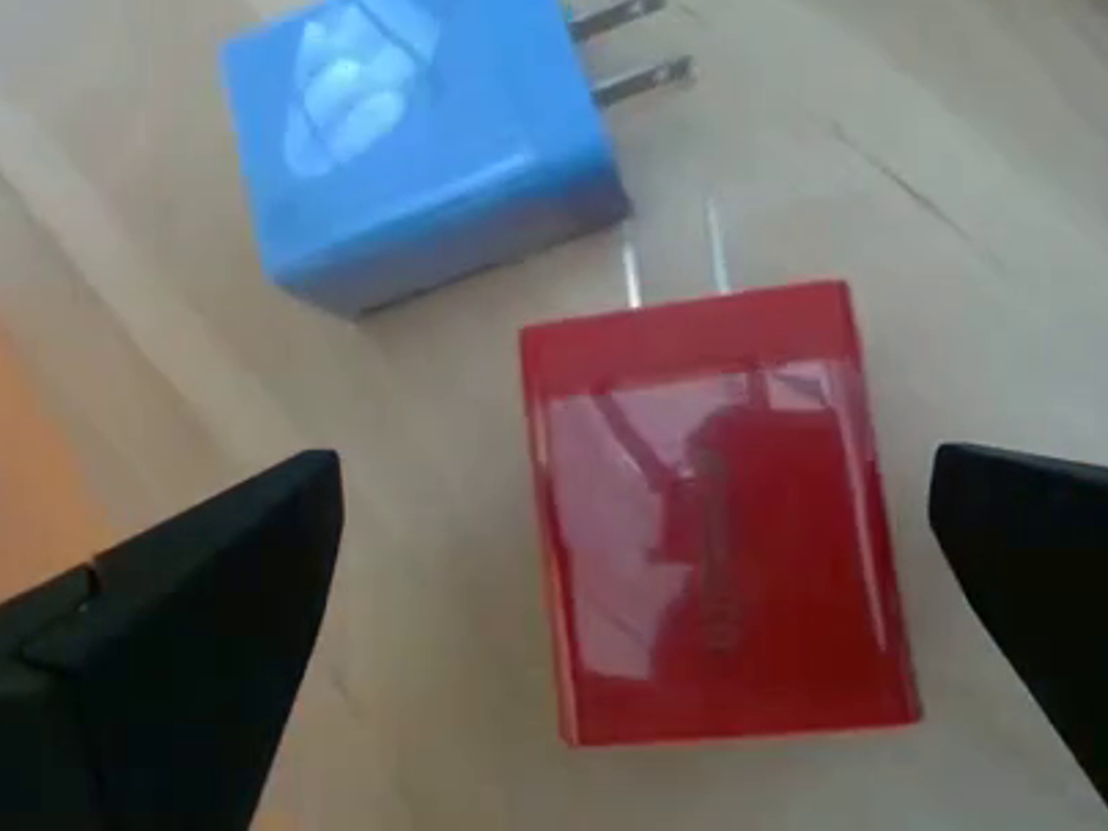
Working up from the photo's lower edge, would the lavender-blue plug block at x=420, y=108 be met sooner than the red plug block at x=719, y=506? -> no
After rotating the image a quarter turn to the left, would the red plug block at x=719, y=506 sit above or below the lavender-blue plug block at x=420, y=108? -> above
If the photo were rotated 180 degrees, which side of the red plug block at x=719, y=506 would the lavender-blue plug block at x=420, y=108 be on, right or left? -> right
